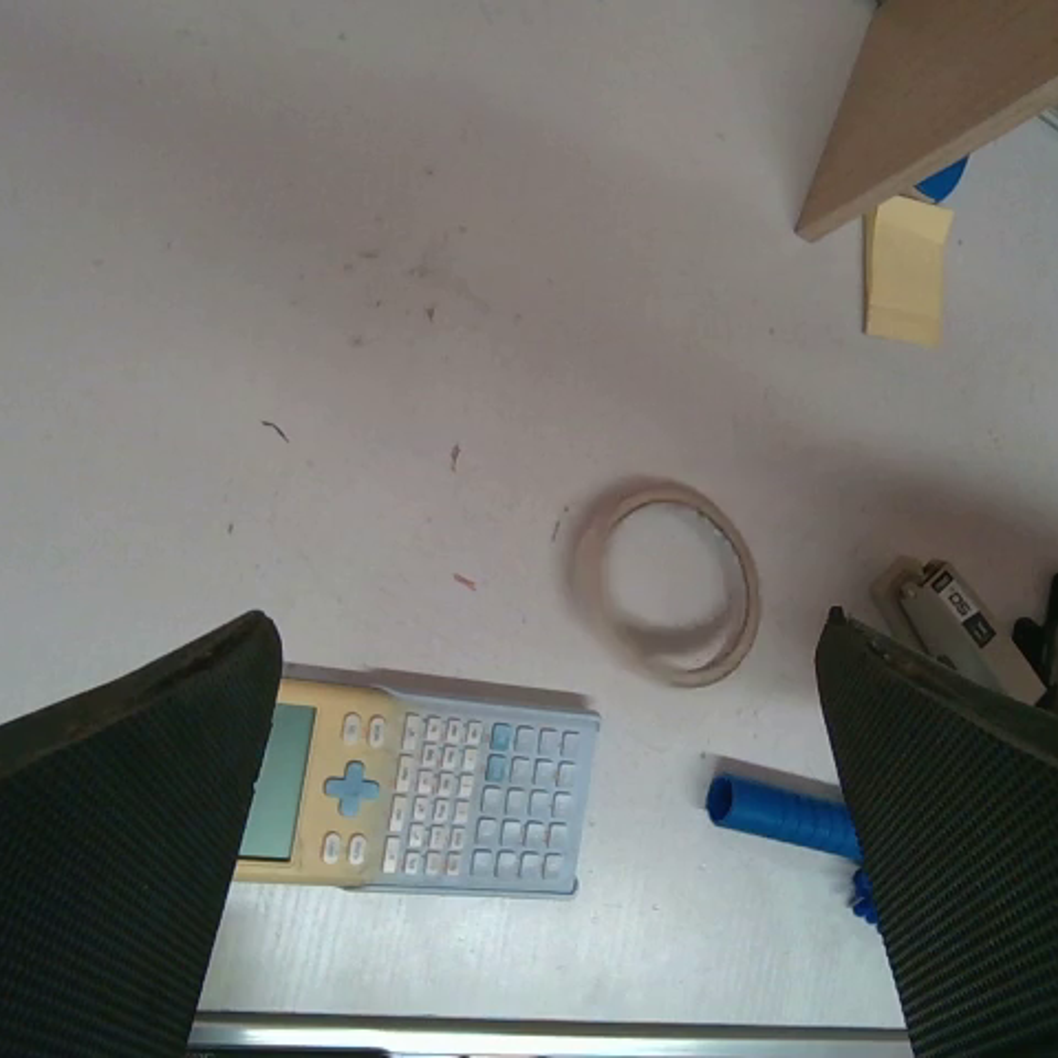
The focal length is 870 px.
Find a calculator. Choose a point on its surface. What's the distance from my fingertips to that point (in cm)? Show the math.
Where the fingertips would meet: at (545, 632), depth ≈ 14.9 cm
Calculator: at (391, 792), depth ≈ 34.6 cm
Ahead = object depth − fingertip depth = 34.6 − 14.9 = 19.7 cm
Right of the fingertips ≈ -6.4 cm
Down from the fingertips ≈ 8.8 cm
Straight-line distance = √(ahead² + right² + down²) = √(19.7² + (-6.4)² + 8.8²) = 22.5 cm
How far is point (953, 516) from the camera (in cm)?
47.5
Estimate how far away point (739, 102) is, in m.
0.439
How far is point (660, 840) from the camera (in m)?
0.403
